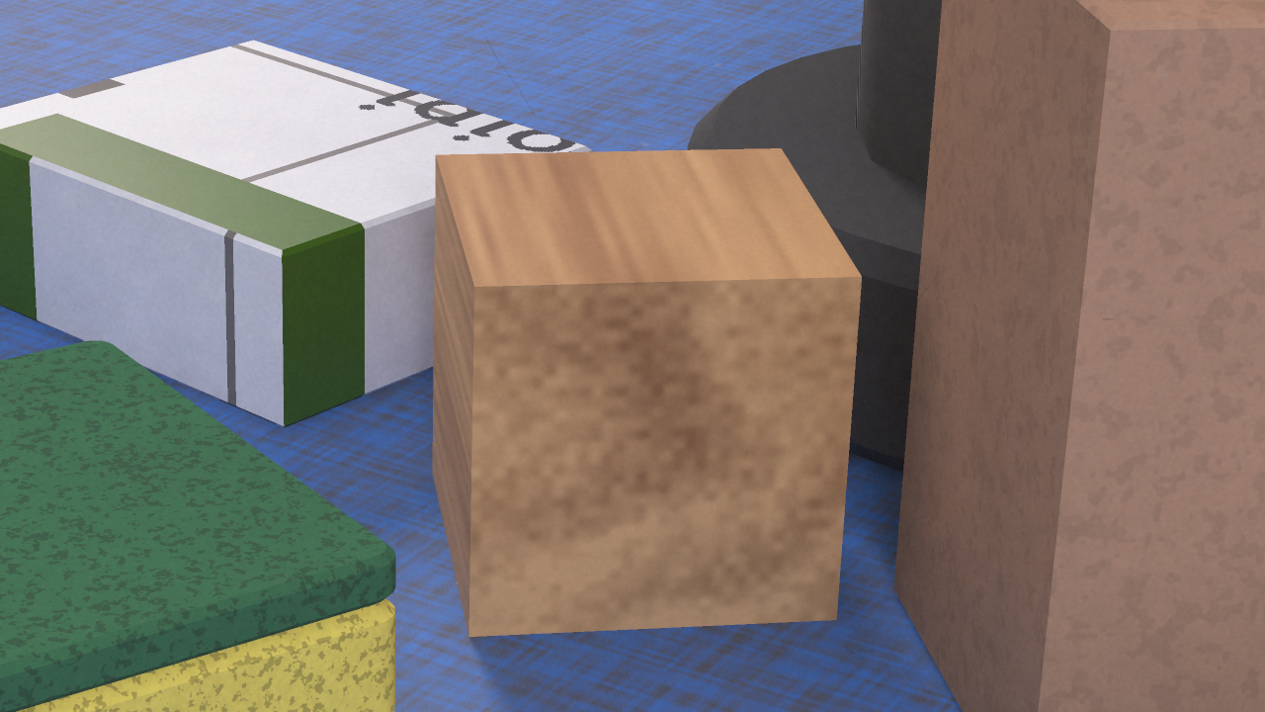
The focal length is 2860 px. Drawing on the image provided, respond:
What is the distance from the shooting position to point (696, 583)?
38.1 cm

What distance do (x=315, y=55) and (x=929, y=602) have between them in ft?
0.898

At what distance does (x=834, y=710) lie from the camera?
365 mm

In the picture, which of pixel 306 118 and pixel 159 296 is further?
pixel 306 118

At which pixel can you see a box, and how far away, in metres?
(239, 222), 0.435 metres

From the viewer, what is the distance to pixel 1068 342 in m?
0.318

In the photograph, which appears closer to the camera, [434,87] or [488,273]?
[488,273]

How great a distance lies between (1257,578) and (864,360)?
0.102m

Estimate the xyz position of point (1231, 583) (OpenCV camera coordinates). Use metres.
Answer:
(0.070, 0.026, 0.332)

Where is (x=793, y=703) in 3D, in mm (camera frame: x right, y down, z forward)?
(21, 44, 366)

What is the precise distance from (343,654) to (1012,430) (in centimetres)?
8.4

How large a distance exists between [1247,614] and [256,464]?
4.63 inches

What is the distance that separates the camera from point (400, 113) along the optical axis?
0.486 meters

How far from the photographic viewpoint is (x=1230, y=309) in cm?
31.7

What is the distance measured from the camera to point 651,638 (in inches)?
14.97

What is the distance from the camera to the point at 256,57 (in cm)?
51.1

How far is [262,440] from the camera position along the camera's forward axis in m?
0.432

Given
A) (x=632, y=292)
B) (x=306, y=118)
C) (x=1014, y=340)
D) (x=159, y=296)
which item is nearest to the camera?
(x=1014, y=340)
